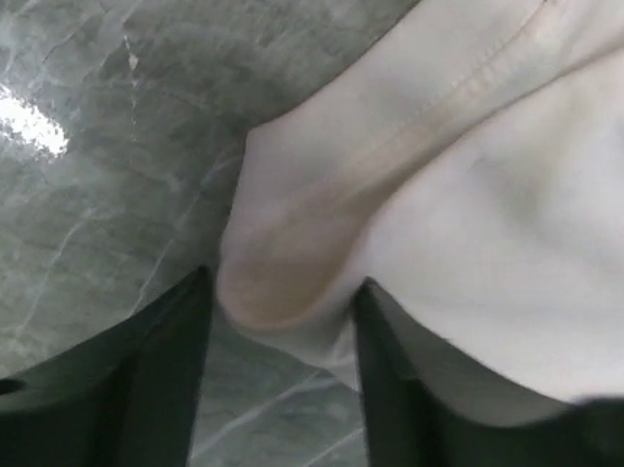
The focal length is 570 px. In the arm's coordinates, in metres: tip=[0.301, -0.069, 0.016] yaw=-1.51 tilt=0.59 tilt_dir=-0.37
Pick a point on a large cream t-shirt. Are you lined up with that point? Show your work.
Large cream t-shirt: pixel (539, 161)
Where the gripper would land: (280, 284)
Offset right in the image ≈ 0.069 m
Offset up in the image ≈ 0.032 m
Image right, in the arm's axes = (cos(yaw), sin(yaw)) = (cos(-1.51), sin(-1.51)) = (0.061, -0.998)
Image up, in the arm's axes = (-sin(yaw), cos(yaw)) = (0.998, 0.061)
Move = offset right * image right + offset up * image up = 0.069 * (0.061, -0.998) + 0.032 * (0.998, 0.061) = (0.036, -0.067) m
Goal = tip + move = (0.301, -0.069) + (0.036, -0.067) = (0.337, -0.136) m
Distance to move = sqrt(0.036^2 + (-0.067)^2) = 0.076 m
Lined up (within 0.02 m)? 0.076 >= 0.02, so no
